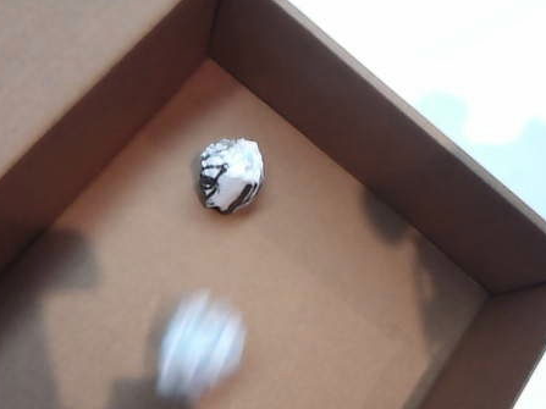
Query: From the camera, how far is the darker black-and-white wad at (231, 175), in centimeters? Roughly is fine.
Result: Approx. 23 cm.
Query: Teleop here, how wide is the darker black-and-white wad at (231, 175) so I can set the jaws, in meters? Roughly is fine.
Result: Approx. 0.03 m.
